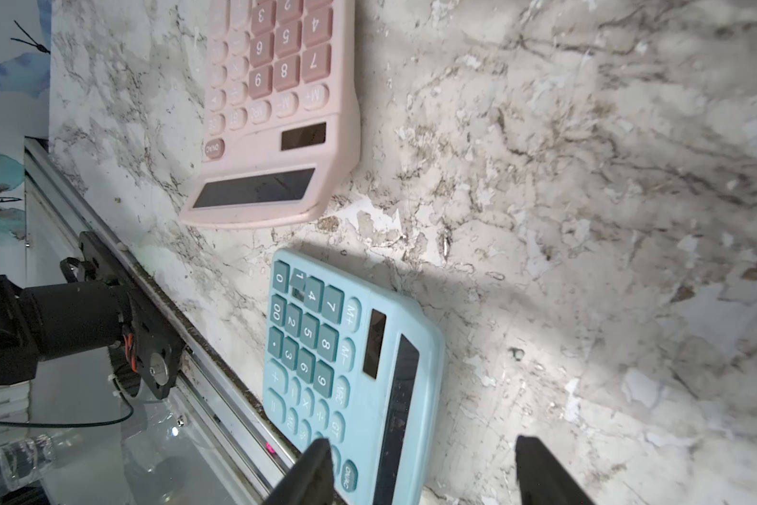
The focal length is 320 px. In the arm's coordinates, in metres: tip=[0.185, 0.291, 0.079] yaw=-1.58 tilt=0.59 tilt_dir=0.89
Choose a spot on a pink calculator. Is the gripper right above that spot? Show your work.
Pink calculator: pixel (281, 107)
Going straight down, the gripper lands at: (485, 371)
Offset right in the image: about -0.104 m
Offset up in the image: about 0.125 m
Image right, in the arm's axes = (cos(yaw), sin(yaw)) = (cos(-1.58), sin(-1.58)) = (-0.009, -1.000)
Image up, in the arm's axes = (-sin(yaw), cos(yaw)) = (1.000, -0.009)
Move = offset right * image right + offset up * image up = -0.104 * (-0.009, -1.000) + 0.125 * (1.000, -0.009) = (0.126, 0.103) m
New position = tip + move = (0.185, 0.291) + (0.126, 0.103) = (0.311, 0.394) m
Distance to move = sqrt(0.126^2 + 0.103^2) = 0.163 m
Lined up (within 0.02 m)? 0.163 >= 0.02, so no
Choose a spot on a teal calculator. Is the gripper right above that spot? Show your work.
Teal calculator: pixel (355, 343)
Going straight down, the gripper lands at: (485, 371)
Offset right in the image: about -0.056 m
Offset up in the image: about 0.013 m
Image right, in the arm's axes = (cos(yaw), sin(yaw)) = (cos(-1.58), sin(-1.58)) = (-0.009, -1.000)
Image up, in the arm's axes = (-sin(yaw), cos(yaw)) = (1.000, -0.009)
Move = offset right * image right + offset up * image up = -0.056 * (-0.009, -1.000) + 0.013 * (1.000, -0.009) = (0.014, 0.056) m
New position = tip + move = (0.185, 0.291) + (0.014, 0.056) = (0.199, 0.347) m
Distance to move = sqrt(0.014^2 + 0.056^2) = 0.058 m
Lined up (within 0.02 m)? 0.058 >= 0.02, so no
